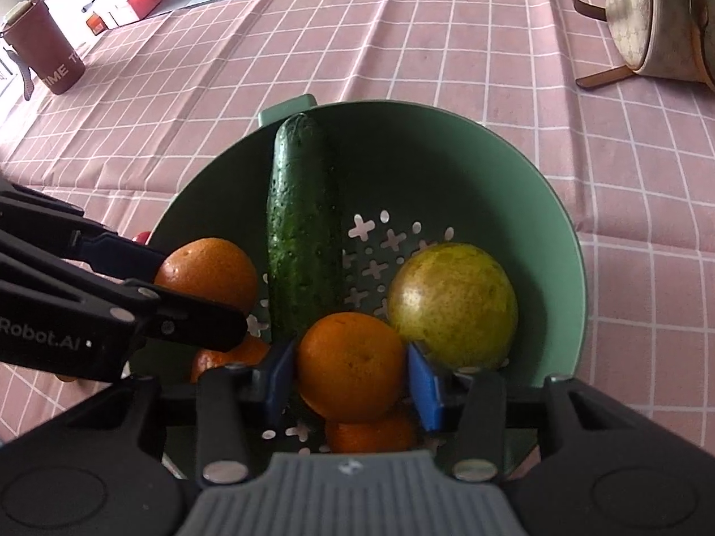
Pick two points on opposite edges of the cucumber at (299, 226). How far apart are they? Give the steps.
Actual size ≈ 3.4 cm
Opposite edges: (268, 228), (341, 225)
Apparent size = √((341 - 268)² + (228 - 225)²) = 73 px
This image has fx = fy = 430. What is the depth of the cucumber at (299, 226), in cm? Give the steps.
Depth = focal length · actual size / apparent size = 430 · 3.4 / 73 = 20.0 cm
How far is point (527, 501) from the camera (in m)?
0.048
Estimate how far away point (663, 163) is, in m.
0.233
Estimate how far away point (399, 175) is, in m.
0.227
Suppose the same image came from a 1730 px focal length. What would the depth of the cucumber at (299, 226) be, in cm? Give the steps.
Depth = focal length · actual size / apparent size = 1730 · 3.4 / 73 = 80.6 cm
